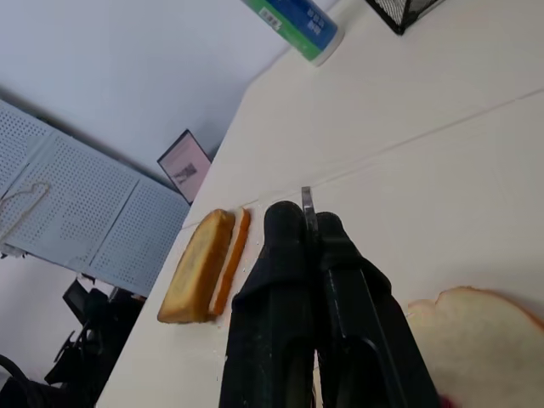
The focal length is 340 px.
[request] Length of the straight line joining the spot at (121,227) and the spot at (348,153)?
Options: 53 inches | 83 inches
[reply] 53 inches
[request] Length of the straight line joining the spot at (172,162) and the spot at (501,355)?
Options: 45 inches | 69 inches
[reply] 45 inches
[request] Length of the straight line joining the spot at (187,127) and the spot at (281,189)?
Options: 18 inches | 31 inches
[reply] 31 inches
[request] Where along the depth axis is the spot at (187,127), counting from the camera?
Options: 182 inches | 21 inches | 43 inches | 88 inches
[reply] 43 inches
